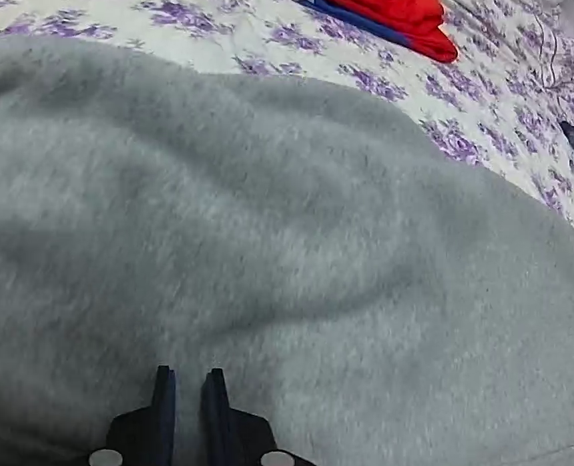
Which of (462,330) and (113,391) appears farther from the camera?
(462,330)

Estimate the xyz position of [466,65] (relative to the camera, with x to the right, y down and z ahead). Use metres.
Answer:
(0.258, -0.231, 0.495)

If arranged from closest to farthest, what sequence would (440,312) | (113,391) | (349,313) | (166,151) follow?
(113,391) < (166,151) < (349,313) < (440,312)

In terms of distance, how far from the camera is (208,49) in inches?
9.31

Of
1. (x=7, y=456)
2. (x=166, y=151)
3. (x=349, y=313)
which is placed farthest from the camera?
(x=349, y=313)

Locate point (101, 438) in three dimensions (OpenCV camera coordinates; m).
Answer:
(-0.043, 0.049, 0.081)

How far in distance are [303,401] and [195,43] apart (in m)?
0.214

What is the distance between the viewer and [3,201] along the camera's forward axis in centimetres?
7.9

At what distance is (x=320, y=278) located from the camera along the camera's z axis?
0.443 ft

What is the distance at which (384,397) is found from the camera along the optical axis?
132mm

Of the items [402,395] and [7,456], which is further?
[402,395]

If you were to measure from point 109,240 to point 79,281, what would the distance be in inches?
0.54

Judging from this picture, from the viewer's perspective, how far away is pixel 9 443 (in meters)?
0.067

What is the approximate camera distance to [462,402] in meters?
0.148

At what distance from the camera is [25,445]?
0.070m

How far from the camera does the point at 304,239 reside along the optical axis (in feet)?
0.449

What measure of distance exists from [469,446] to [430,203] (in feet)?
0.348

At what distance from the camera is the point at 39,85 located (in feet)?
0.316

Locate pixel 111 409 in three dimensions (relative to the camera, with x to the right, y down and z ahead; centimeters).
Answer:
(-4.1, 4.3, 8.6)

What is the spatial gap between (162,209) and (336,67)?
9.87 inches

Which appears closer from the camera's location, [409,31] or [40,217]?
[40,217]

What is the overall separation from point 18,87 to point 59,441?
0.320 ft

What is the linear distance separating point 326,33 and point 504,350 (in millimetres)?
303
